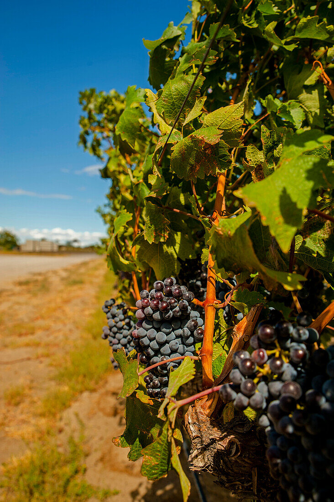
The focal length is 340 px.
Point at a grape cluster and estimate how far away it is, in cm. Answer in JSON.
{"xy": [165, 331], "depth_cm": 45.5}
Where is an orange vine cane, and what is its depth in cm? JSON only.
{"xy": [211, 296], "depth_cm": 44.7}
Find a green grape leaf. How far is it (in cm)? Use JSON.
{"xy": [289, 186], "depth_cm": 29.0}
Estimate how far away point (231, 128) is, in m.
0.41
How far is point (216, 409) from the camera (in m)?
0.41
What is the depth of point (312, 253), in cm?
41.2
